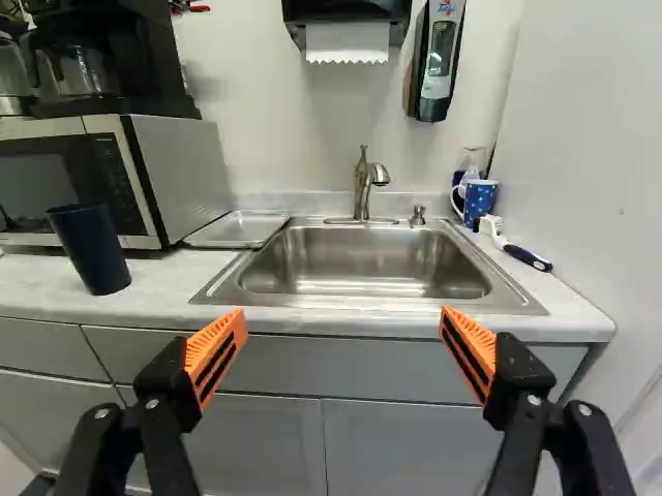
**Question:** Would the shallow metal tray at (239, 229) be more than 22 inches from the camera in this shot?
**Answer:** Yes

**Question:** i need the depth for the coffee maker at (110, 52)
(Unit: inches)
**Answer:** Approximately 20.6 inches

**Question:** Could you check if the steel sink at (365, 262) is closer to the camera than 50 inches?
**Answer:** Yes

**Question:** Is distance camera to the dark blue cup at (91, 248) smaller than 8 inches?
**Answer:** No

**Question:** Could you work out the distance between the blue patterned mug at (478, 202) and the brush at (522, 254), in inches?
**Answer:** Approximately 9.0 inches

